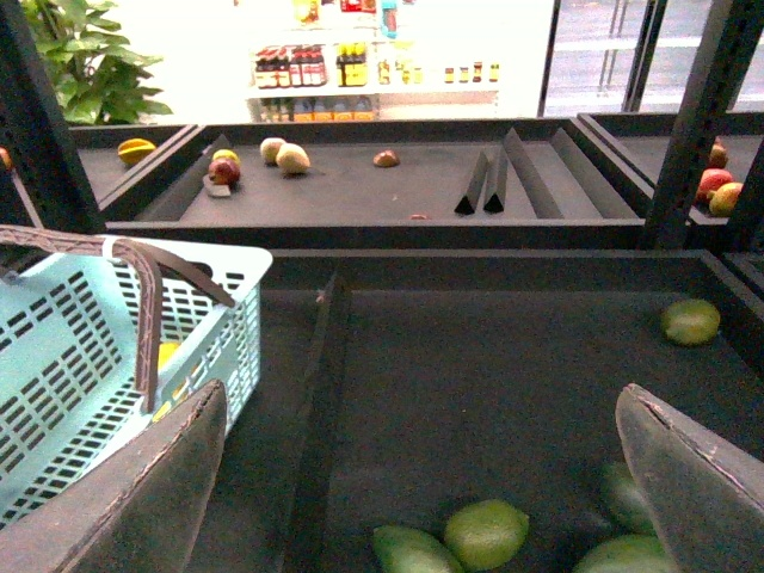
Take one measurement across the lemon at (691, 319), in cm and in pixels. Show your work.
Real size ~ 6.7 cm
Edge pixels: (691, 300), (691, 345)
Size in pixels = 345 - 300 = 45 px
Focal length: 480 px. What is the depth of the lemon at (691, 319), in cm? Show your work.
Depth = focal length * real size / size in pixels = 480 * 6.7 / 45 = 71.5 cm
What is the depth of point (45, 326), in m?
0.545
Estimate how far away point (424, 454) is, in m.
0.563
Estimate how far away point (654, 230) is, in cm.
80.3
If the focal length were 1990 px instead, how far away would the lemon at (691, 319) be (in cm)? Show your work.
Depth = focal length * real size / size in pixels = 1990 * 6.7 / 45 = 296.3 cm
